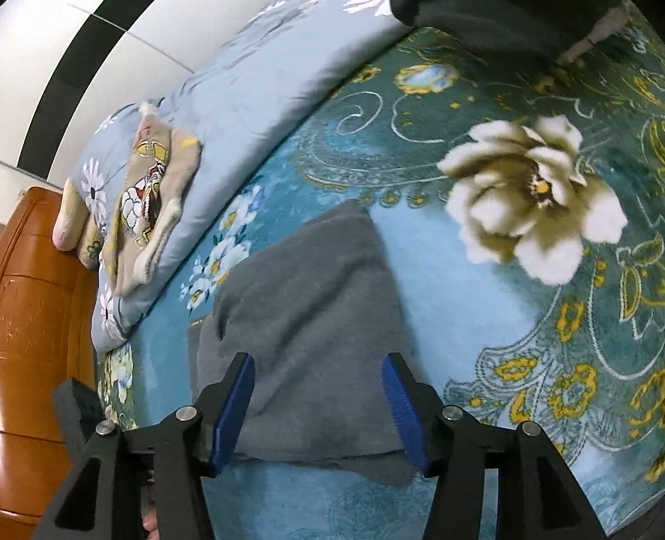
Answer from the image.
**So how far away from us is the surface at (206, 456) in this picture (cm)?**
5.7

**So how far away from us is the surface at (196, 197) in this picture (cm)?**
42.7

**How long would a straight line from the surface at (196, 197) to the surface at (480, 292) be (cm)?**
43.3

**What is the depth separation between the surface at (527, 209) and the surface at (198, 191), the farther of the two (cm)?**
25.7

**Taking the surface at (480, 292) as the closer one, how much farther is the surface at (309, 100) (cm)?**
17.4

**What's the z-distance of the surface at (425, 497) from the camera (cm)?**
15.4

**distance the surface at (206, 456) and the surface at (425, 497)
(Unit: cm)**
18.7

